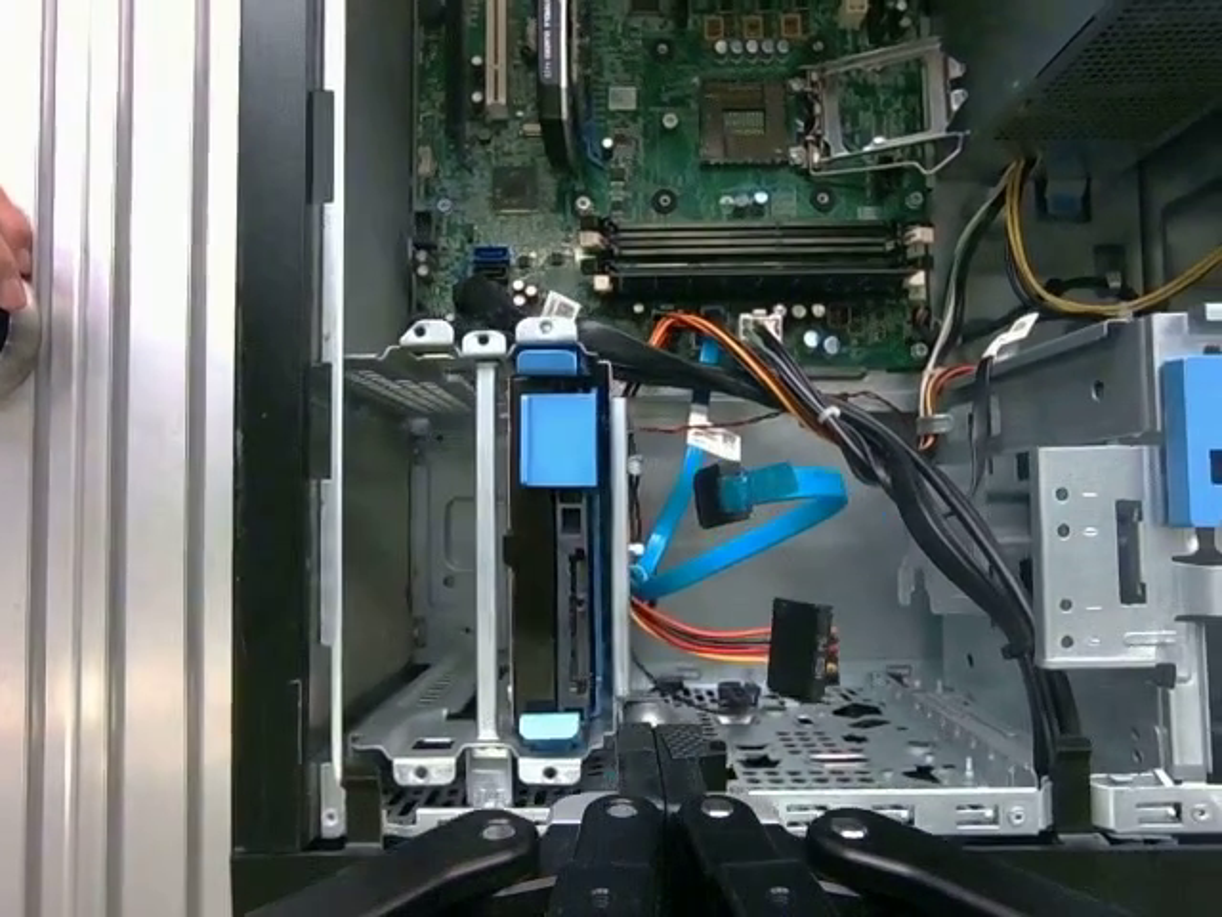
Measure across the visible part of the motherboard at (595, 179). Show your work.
Physical size ≈ 24.2 cm
Opposite edges: (416, 176), (926, 187)
Size in the image = √((926 − 416)² + (187 − 176)²) = 510 px
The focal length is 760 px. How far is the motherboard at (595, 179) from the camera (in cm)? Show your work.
Depth = focal length × physical size / size in the image = 760 × 24.2 / 510 = 36.1 cm
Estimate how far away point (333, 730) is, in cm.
20.0
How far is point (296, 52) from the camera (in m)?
0.20
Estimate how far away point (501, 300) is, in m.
0.30
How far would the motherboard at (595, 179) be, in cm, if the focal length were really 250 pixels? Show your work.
Depth = focal length × physical size / size in the image = 250 × 24.2 / 510 = 11.9 cm
